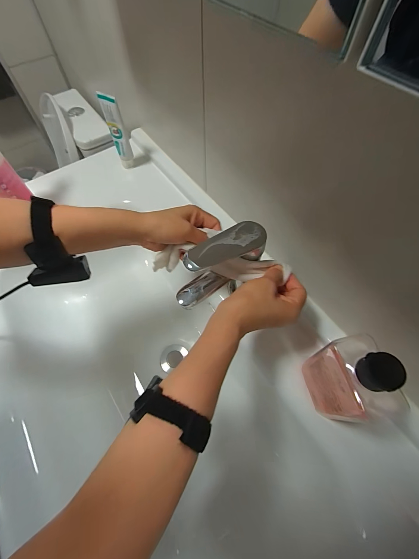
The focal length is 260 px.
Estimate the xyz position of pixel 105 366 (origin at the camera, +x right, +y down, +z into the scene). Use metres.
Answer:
(-0.208, 0.170, 0.510)

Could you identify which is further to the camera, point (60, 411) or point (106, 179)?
point (106, 179)

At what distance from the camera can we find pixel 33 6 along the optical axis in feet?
2.84

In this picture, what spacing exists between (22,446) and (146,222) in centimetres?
40.0

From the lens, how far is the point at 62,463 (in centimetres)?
39.7

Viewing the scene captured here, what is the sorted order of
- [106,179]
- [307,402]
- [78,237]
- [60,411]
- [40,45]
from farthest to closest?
[40,45] > [106,179] > [60,411] > [307,402] > [78,237]

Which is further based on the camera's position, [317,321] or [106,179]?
[106,179]

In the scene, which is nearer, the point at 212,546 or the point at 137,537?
the point at 137,537

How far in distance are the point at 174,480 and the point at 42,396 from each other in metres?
0.36

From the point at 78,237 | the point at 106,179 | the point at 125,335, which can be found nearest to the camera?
the point at 78,237

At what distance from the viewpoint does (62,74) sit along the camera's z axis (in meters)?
1.04

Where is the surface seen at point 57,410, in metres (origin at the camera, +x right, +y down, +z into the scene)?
(-0.262, 0.223, 0.440)

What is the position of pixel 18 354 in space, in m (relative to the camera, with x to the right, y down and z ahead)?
(-0.342, 0.132, 0.451)

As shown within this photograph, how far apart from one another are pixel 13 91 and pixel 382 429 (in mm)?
1616

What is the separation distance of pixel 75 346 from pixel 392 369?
0.52 meters

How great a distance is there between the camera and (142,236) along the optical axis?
0.32 metres

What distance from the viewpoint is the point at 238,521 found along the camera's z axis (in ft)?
1.38

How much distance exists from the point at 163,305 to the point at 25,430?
31.7 cm

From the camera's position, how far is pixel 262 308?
0.904 feet

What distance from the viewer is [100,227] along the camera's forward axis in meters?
0.30

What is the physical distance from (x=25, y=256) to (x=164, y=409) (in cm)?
22.5

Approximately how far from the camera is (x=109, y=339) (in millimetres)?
546

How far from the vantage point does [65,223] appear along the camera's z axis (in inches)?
11.26
